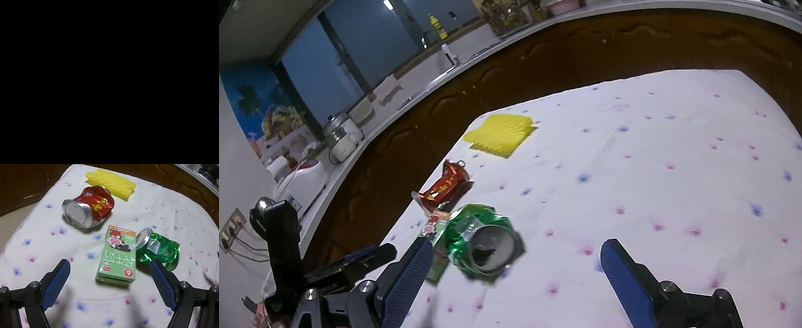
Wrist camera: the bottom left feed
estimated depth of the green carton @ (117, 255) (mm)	161
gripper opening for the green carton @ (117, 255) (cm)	4.8
